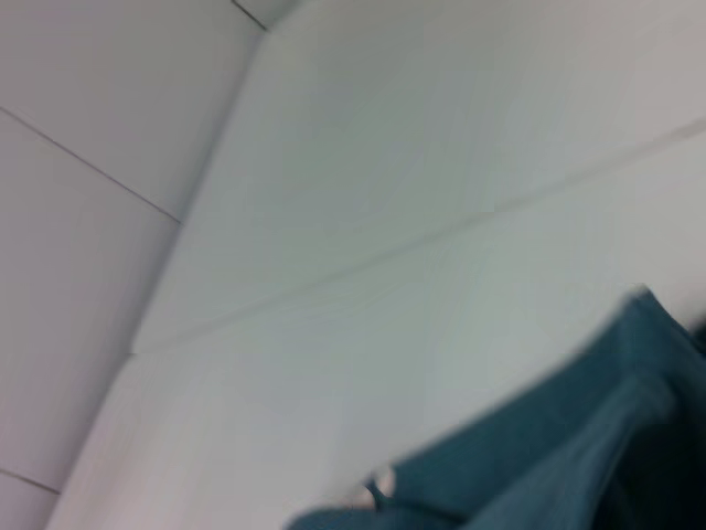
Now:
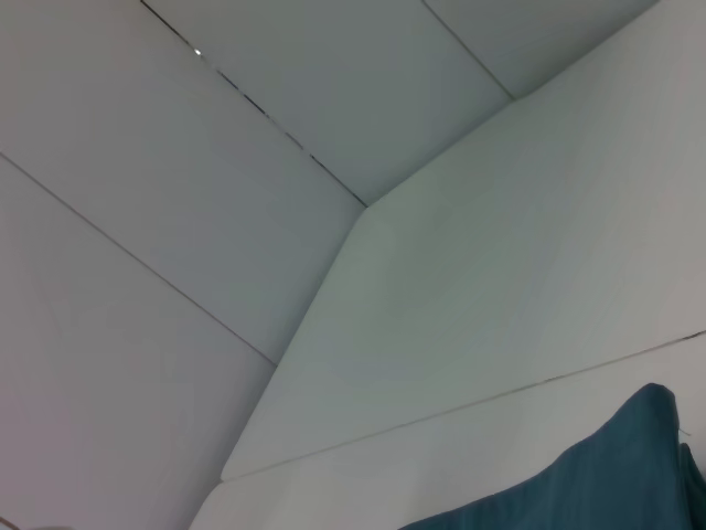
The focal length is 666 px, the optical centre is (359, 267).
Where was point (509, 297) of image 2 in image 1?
[447, 115]
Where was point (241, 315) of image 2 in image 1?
[132, 167]
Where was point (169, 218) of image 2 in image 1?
[25, 52]
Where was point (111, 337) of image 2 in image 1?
out of view
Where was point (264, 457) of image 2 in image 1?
[176, 323]
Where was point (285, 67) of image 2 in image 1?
out of view
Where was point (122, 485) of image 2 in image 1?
[16, 367]
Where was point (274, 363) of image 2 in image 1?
[178, 221]
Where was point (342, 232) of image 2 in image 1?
[243, 65]
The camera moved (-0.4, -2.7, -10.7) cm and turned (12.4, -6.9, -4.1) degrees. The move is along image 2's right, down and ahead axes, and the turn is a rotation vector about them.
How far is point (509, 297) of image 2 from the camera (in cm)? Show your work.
Match in image 1: (447, 115)
Lens distortion: small
Without the rotation = (447, 115) rotated by (-12.4, 6.9, 4.1) degrees = (533, 269)
Shift in y = 269 - 297 = -28 px
Pixels from centre = 269 - 267 = 2 px
Depth = (focal length × move down - pixels from centre × move ahead) / shift = (666 × (-2.7) - 2 × (-10.7)) / (-28) = (-1798.2 - (-21.4)) / (-28) = -1776.8 / (-28) = 63.5 cm
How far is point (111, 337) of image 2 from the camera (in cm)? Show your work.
Match in image 1: out of view, so can't triangulate
Depth ≈ 95.7 cm
